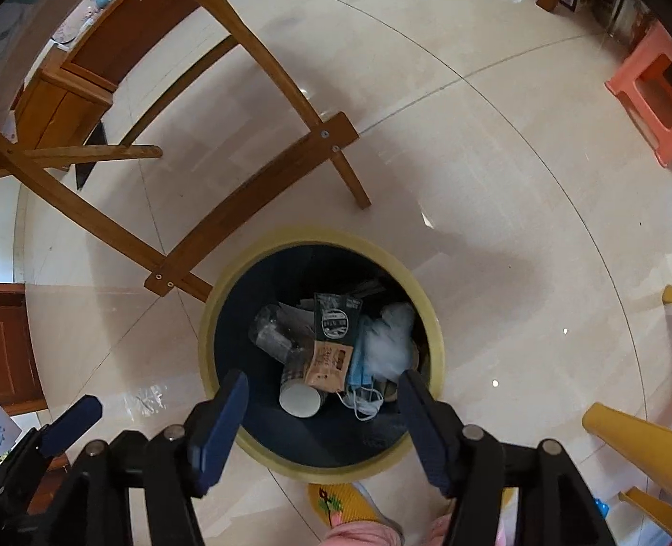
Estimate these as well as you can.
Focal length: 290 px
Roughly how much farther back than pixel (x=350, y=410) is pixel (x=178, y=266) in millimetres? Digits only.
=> 57
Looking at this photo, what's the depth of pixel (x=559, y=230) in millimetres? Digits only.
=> 395
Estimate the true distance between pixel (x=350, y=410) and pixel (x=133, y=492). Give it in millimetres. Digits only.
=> 943
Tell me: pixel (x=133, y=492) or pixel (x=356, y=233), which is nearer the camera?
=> pixel (x=356, y=233)
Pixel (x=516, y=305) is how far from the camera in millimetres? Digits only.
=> 408
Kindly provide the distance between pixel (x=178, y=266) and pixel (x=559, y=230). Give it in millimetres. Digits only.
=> 648
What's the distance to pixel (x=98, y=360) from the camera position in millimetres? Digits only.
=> 703
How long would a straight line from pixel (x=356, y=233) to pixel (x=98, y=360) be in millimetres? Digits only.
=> 925
